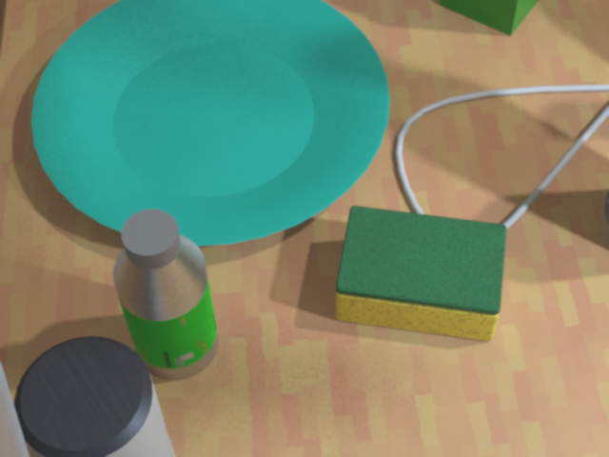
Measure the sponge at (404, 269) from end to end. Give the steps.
True size ~ 9.8 cm
Edges: (340, 261), (502, 283)
Size in the image = sqrt((502 - 340)**2 + (283 - 261)**2) = 163 px
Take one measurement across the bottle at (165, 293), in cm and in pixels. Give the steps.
True size ~ 5.0 cm
Edges: (121, 306), (208, 281)
Size in the image = sqrt((208 - 121)**2 + (306 - 281)**2) = 91 px
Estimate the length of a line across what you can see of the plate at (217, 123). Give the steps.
True size ~ 24.6 cm
Edges: (31, 123), (387, 123)
Size in the image = 387 - 31 = 356 px
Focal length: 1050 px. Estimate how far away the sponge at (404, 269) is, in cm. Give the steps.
Depth = focal length * true size / size in the image = 1050 * 9.8 / 163 = 63.1 cm
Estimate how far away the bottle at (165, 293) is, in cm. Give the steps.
Depth = focal length * true size / size in the image = 1050 * 5.0 / 91 = 57.7 cm
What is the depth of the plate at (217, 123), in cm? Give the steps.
Depth = focal length * true size / size in the image = 1050 * 24.6 / 356 = 72.6 cm
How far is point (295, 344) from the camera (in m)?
0.647
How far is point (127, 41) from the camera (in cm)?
78.5
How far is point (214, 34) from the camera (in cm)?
79.5
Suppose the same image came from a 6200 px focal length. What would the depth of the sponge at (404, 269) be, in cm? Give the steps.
Depth = focal length * true size / size in the image = 6200 * 9.8 / 163 = 372.8 cm
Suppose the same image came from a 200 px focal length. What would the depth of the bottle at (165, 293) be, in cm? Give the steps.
Depth = focal length * true size / size in the image = 200 * 5.0 / 91 = 11.0 cm
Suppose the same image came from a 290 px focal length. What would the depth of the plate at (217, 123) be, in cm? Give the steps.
Depth = focal length * true size / size in the image = 290 * 24.6 / 356 = 20.0 cm
